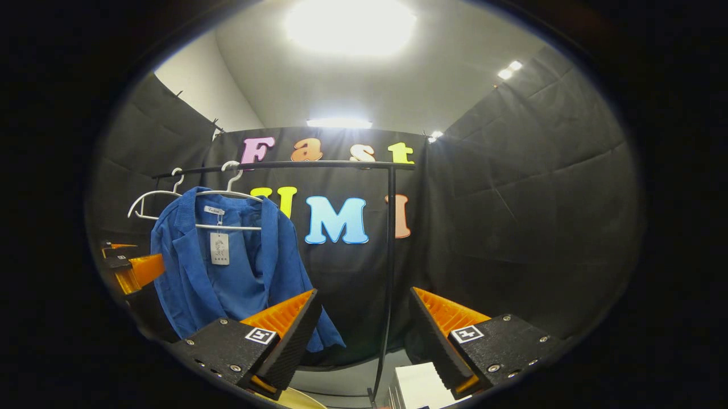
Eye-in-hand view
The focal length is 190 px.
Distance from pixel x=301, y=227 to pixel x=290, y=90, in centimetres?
Approximately 247.8 centimetres
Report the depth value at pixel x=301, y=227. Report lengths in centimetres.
Approximately 100.1 centimetres
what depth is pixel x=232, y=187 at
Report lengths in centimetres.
Approximately 100.7 centimetres
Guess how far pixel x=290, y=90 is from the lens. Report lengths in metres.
Approximately 2.017 metres
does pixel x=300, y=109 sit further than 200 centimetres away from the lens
Yes
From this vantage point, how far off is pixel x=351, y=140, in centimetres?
Approximately 127.9 centimetres
